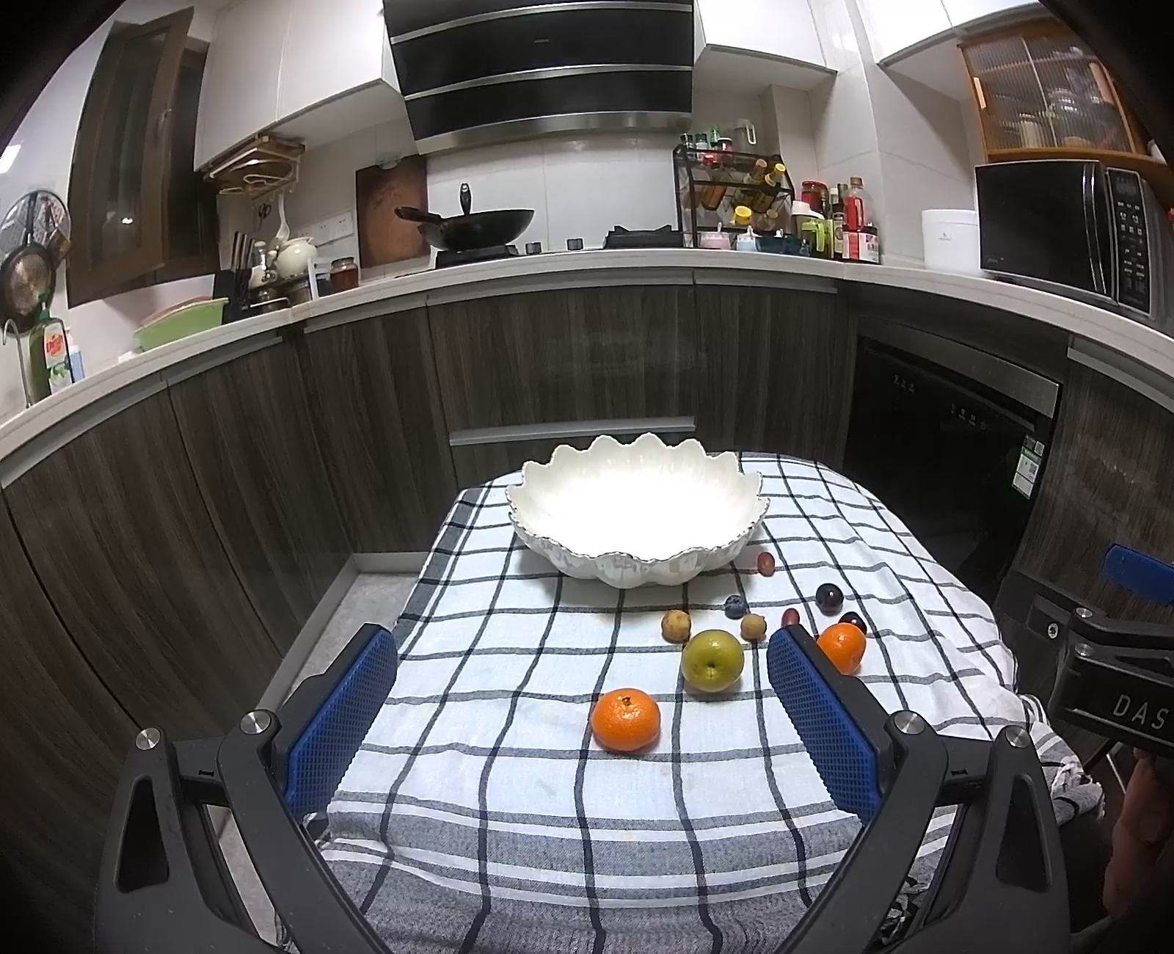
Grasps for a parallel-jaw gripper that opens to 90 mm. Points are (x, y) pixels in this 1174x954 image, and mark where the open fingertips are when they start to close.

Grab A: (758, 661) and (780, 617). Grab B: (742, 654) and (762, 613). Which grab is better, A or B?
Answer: B

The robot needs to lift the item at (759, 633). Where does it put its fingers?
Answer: [[727, 624], [778, 638]]

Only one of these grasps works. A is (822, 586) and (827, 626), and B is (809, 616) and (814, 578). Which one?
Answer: A

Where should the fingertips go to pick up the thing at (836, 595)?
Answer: [[793, 598], [862, 606]]

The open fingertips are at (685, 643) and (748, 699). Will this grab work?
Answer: Yes

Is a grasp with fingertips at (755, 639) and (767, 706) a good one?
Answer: No

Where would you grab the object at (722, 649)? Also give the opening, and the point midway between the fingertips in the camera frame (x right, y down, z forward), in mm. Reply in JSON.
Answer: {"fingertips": [[657, 660], [763, 670]], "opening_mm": 84, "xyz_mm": [100, 126, 320]}

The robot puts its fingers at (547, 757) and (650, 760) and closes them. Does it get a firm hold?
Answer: No

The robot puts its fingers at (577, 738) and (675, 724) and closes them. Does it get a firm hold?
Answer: Yes

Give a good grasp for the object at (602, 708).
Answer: [[577, 727], [675, 727]]

